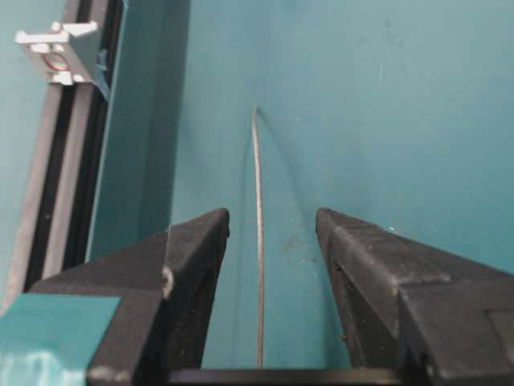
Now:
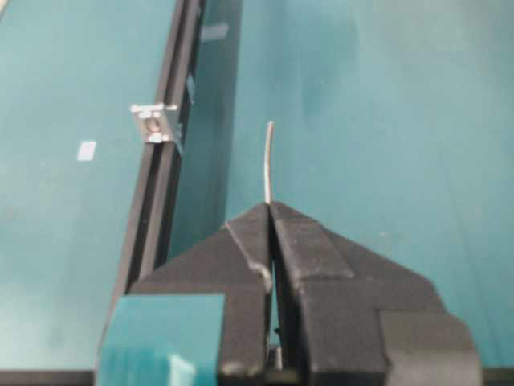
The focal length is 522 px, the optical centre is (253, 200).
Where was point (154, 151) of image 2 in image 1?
[63, 97]
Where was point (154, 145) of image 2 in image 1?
[62, 89]
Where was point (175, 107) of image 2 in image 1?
[94, 25]
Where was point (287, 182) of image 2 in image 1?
[260, 138]
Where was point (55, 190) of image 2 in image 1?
out of view
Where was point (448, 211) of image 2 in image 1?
[481, 195]
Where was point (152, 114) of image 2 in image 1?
[53, 47]
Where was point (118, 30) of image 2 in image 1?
out of view
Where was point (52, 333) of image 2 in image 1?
out of view
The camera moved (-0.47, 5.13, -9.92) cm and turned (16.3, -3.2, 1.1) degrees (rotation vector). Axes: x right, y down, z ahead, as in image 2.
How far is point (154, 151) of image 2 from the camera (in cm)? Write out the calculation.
In image 1: (63, 97)
Lens distortion: small
Corrected for the turn = (63, 97) rotated by (-16.3, 3.2, -1.1) degrees = (97, 251)
Disparity in y = 251 - 151 = 100 px
Pixels from centre = 251 - 200 = 51 px
Depth = (focal length × move down - pixels from centre × move ahead) / disparity = (522 × 5.13 - 51 × (-9.92)) / 100 = (2677.86 - (-505.92)) / 100 = 3183.78 / 100 = 31.8 cm
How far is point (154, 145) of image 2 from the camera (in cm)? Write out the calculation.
In image 1: (62, 89)
Lens distortion: small
Corrected for the turn = (62, 89) rotated by (-16.3, 3.2, -1.1) degrees = (97, 243)
Disparity in y = 243 - 145 = 98 px
Pixels from centre = 243 - 200 = 43 px
Depth = (focal length × move down - pixels from centre × move ahead) / disparity = (522 × 5.13 - 43 × (-9.92)) / 98 = (2677.86 - (-426.56)) / 98 = 3104.42 / 98 = 31.7 cm
